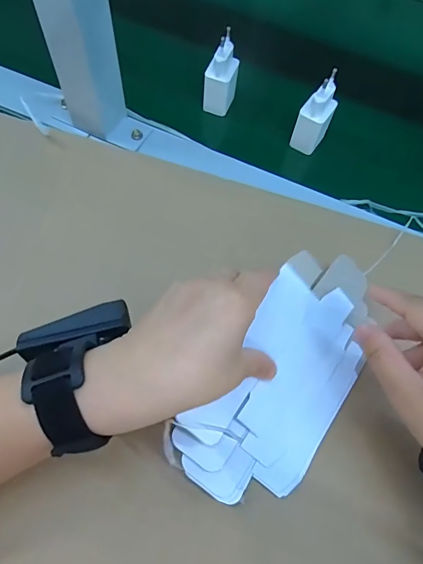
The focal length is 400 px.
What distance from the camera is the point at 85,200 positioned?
39.7cm

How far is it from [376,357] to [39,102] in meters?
0.398

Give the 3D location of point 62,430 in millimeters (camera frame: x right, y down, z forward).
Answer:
(-76, 76, 202)

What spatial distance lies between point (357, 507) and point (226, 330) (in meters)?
0.180

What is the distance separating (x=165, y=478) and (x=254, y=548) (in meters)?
0.080

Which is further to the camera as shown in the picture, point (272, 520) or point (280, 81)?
point (280, 81)

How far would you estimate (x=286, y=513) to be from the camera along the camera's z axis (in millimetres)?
295

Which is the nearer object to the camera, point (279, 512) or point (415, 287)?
point (279, 512)

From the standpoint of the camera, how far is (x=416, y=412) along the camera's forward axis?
217 mm

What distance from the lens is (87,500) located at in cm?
27.6

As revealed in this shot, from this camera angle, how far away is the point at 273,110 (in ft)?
1.493

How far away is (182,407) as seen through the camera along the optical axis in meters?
0.217

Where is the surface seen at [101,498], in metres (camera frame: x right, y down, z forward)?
(-0.078, 0.152, 0.280)

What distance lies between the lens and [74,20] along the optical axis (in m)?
0.295

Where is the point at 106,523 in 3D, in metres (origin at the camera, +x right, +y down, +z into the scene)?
(-0.073, 0.168, 0.276)

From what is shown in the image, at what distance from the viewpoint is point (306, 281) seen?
0.990 feet

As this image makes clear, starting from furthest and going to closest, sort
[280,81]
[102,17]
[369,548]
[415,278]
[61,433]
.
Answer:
[280,81]
[415,278]
[102,17]
[369,548]
[61,433]

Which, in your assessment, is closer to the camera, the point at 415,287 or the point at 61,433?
the point at 61,433

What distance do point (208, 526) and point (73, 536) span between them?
9.4cm

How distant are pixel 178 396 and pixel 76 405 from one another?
0.053 metres

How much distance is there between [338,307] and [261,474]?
13.5 cm

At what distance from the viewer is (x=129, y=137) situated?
0.400m

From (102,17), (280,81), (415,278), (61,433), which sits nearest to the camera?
(61,433)
